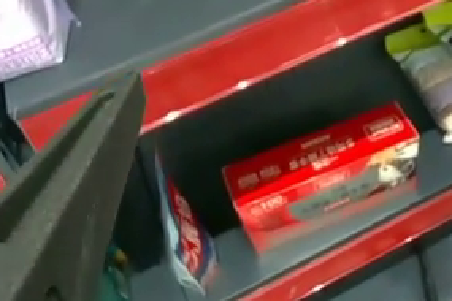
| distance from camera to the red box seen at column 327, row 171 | 59.8 cm |
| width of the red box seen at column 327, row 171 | 9.9 cm |
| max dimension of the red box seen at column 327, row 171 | 22.8 cm |
